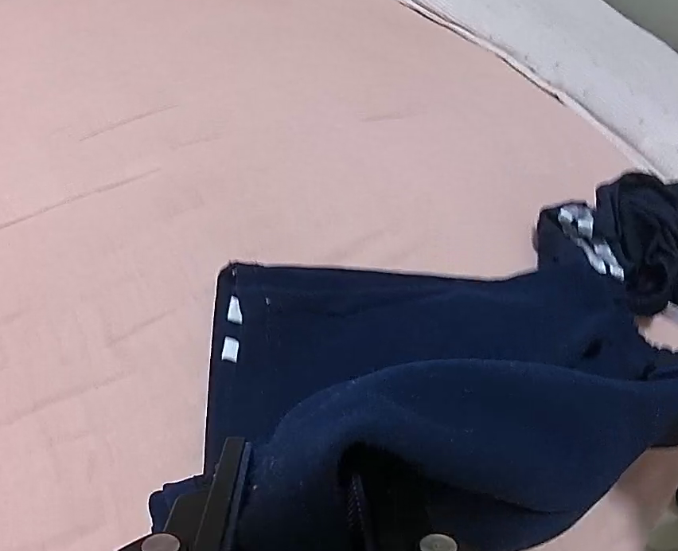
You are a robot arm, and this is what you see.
> Does the spot at <79, 252> sit beyond the 600 millimeters mark from the camera? Return a boolean.
false
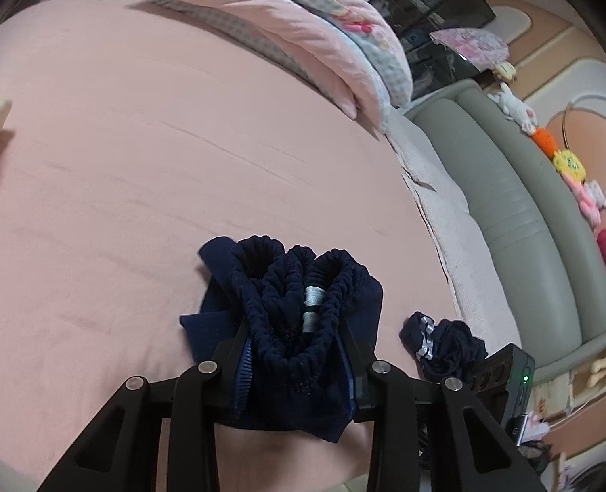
> Does the spot at <114, 278> sit beyond the 340 millimeters mark from the camera? Return a boolean.
false
